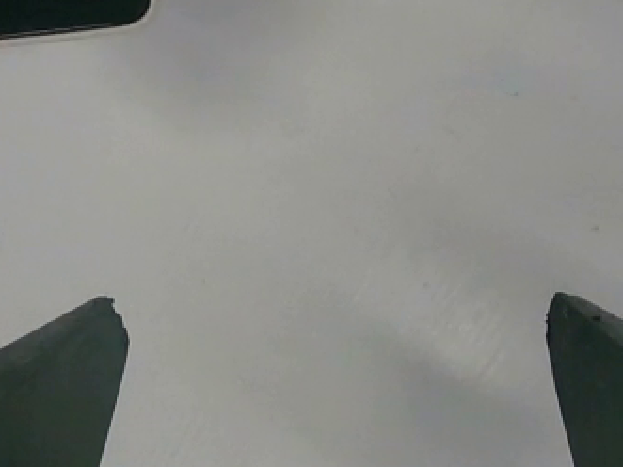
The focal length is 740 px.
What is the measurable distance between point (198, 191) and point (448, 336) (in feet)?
0.513

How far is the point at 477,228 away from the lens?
35.7 cm

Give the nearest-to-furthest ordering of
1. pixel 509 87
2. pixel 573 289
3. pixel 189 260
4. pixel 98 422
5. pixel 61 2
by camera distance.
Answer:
pixel 98 422 < pixel 61 2 < pixel 573 289 < pixel 509 87 < pixel 189 260

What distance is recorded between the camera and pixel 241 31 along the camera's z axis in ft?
1.365

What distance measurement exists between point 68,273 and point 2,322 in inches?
1.93

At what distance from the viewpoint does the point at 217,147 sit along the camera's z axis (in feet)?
1.335

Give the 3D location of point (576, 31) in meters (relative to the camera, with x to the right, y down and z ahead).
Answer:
(0.133, -0.102, 0.361)

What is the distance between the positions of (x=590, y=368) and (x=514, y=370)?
227 mm

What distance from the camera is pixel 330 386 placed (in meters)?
0.364

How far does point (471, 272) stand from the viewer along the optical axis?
0.355 m

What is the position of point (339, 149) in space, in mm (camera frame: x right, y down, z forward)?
(15, -44, 386)

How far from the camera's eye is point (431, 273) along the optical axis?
1.181 ft

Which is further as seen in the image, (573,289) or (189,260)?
(189,260)

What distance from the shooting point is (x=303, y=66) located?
0.401 metres

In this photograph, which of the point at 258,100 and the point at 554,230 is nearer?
the point at 554,230

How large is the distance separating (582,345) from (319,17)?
1.027ft

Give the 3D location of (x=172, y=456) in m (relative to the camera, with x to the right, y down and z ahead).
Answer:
(-0.071, 0.115, 0.382)

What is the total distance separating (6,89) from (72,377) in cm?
38.1

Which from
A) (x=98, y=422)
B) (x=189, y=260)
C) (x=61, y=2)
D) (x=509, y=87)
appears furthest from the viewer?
(x=189, y=260)

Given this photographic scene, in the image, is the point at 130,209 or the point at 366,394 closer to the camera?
the point at 366,394

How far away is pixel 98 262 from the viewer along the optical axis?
41.5cm

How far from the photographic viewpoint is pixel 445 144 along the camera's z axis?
0.370 metres

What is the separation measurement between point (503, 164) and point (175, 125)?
0.183 m
